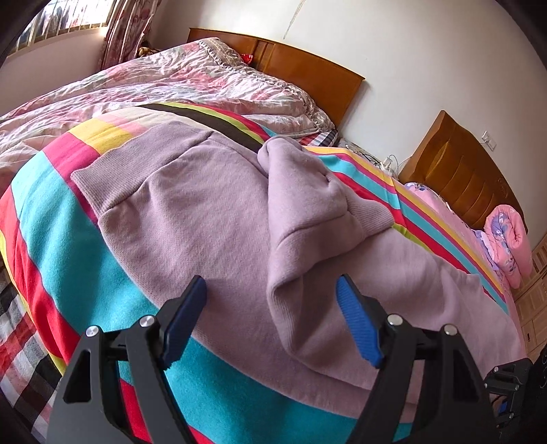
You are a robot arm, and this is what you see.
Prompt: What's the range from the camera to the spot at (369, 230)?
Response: ~168 millimeters.

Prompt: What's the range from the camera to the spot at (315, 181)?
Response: ~153 millimeters.

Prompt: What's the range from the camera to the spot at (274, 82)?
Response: ~1116 millimeters.

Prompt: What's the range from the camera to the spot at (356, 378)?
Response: ~102 millimeters.

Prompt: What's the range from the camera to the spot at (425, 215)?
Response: ~398 millimeters.

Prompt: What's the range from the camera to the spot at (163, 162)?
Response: ~154 millimeters.

